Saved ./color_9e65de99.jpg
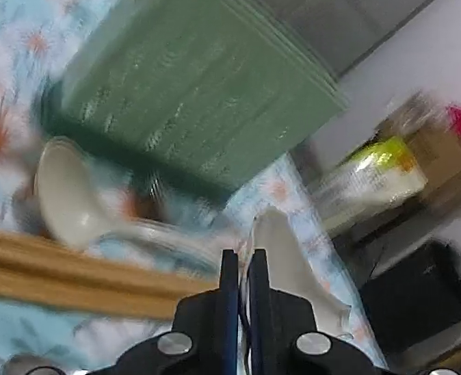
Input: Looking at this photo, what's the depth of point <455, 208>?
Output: 177.2 cm
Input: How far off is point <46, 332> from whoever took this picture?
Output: 16.4 cm
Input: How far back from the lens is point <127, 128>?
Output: 26.4 cm
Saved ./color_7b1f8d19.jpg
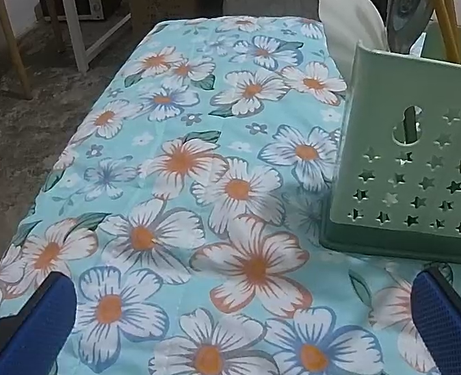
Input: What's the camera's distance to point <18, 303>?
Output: 23.7 cm
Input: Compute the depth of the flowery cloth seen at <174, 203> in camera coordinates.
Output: 27.9 cm
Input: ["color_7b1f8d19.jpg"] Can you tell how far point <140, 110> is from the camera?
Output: 37.9 cm
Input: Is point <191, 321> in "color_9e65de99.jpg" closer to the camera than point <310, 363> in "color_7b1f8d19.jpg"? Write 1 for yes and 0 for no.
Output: 1
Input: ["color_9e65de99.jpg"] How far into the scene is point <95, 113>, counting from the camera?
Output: 24.7 cm
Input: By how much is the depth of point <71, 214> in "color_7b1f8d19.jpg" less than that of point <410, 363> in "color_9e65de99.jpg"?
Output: 146.2 cm
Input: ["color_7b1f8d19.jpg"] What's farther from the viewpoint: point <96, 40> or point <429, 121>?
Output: Point <96, 40>
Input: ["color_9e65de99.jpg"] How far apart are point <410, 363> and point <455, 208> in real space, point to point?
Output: 76.7 cm
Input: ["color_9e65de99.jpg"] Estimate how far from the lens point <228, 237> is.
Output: 32.2 cm
